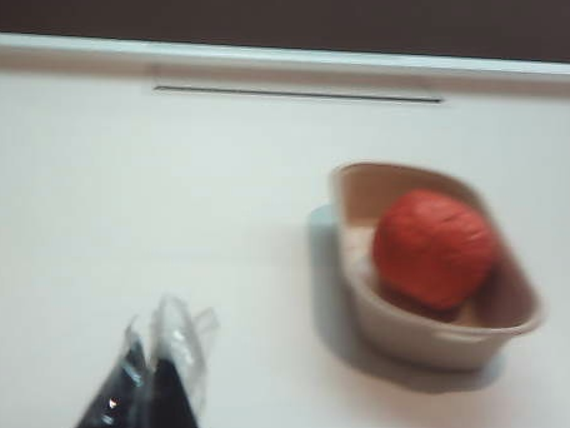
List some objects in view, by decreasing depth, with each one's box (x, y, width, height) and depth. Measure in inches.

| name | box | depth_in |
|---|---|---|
| red ball | [372, 189, 128, 121] | 13.9 |
| beige plastic container | [332, 163, 210, 206] | 13.8 |

